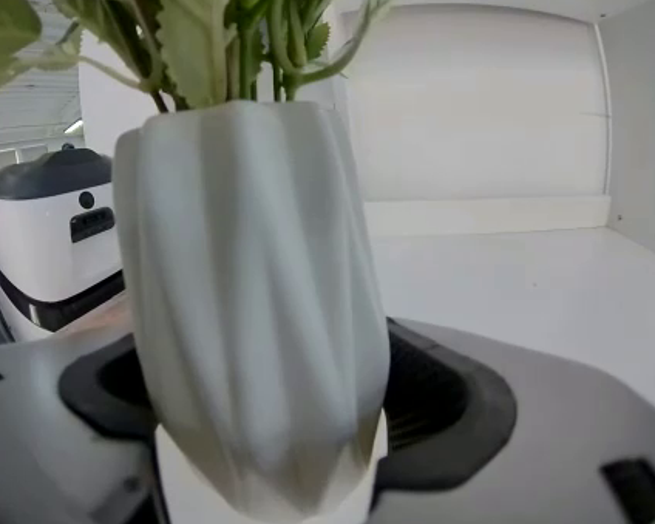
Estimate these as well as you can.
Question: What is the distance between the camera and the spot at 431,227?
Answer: 51.9 centimetres

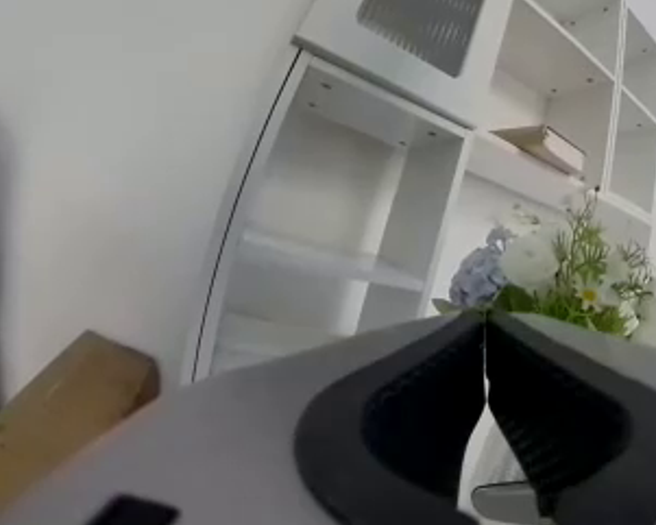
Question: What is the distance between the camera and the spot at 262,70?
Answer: 62.9 centimetres

